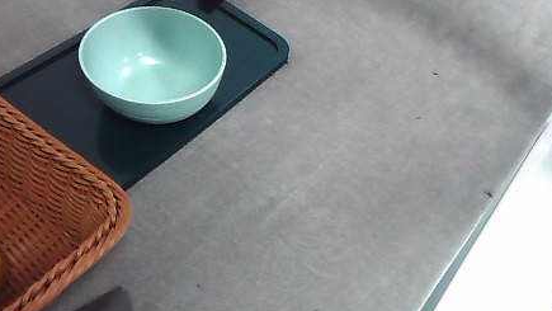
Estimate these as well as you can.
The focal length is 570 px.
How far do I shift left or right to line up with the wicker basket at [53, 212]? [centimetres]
left 22.5
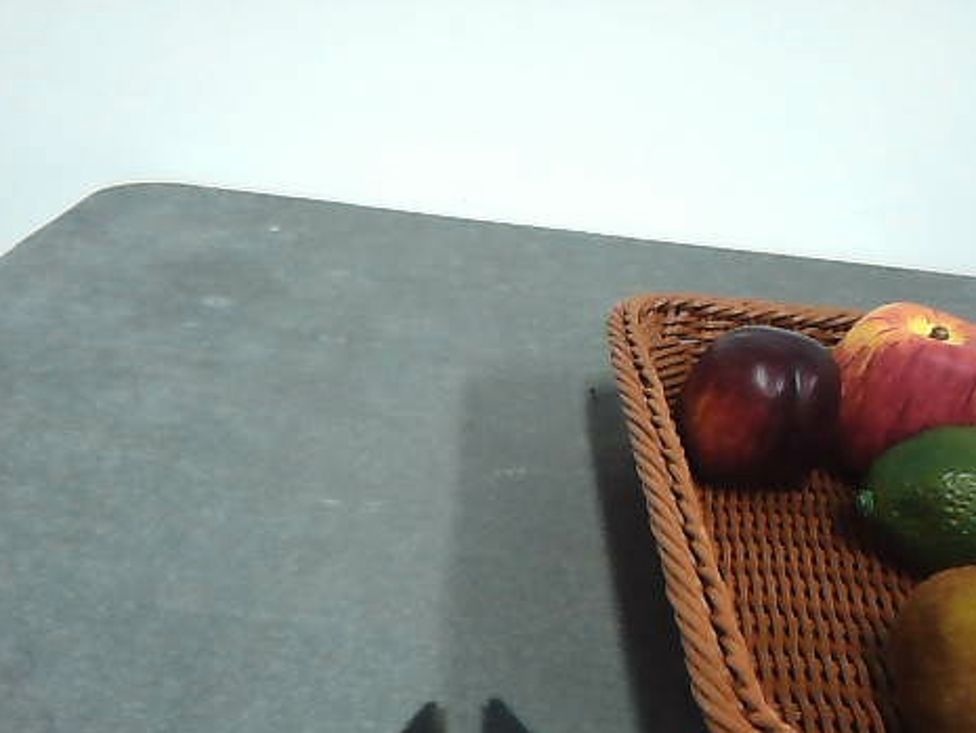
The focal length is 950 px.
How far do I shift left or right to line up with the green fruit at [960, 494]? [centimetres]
right 17.1
